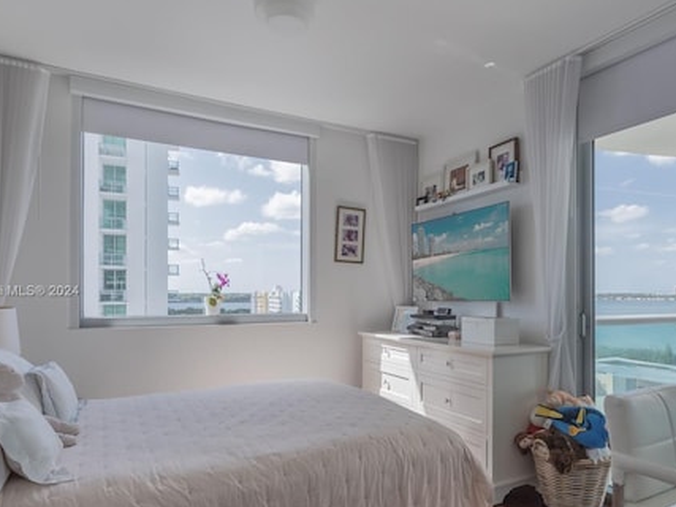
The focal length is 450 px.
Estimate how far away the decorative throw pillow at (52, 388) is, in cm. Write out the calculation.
Opposite edges: (49, 361), (69, 422)
True span ≈ 26.6 cm
Apparent span = √((69 − 49)² + (422 − 361)²) = 64 px
Depth = focal length × true span ÷ apparent span = 450 × 26.6 ÷ 64 = 187.0 cm
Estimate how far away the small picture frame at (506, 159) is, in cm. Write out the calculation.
Opposite edges: (511, 137), (511, 181)
True span ≈ 31.1 cm
Apparent span = 181 − 137 = 44 px
Depth = focal length × true span ÷ apparent span = 450 × 31.1 ÷ 44 = 318.1 cm
